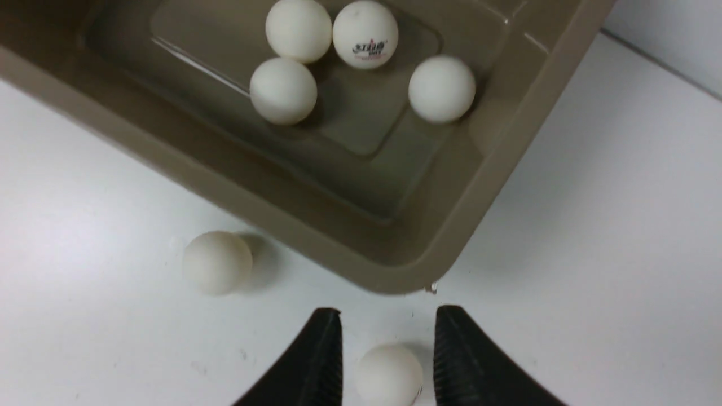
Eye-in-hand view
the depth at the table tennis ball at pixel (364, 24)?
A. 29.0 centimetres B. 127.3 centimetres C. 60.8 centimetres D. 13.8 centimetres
A
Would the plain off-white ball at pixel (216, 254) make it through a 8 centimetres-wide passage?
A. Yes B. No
A
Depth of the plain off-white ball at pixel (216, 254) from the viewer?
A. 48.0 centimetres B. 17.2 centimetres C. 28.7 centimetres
C
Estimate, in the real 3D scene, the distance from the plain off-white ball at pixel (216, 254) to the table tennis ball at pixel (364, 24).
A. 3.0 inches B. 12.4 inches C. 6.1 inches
C
